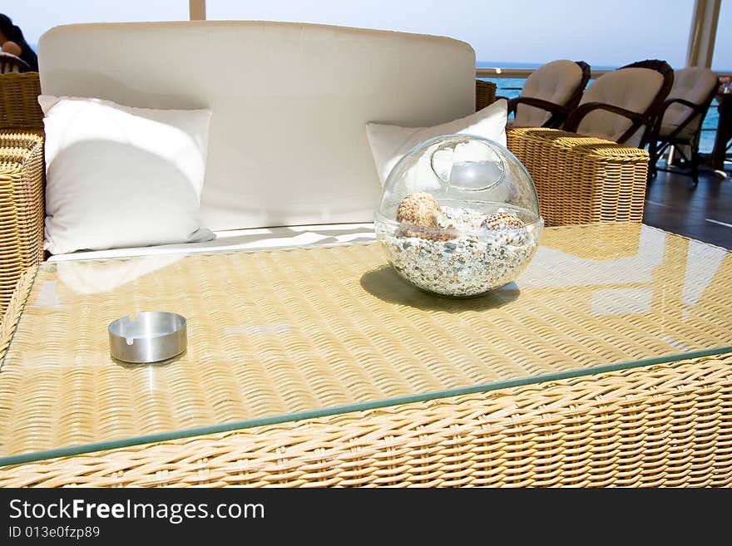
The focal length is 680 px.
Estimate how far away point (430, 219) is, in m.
1.052
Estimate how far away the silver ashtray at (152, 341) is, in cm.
86.6
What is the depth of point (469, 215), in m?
1.074
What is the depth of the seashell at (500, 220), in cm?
104.1
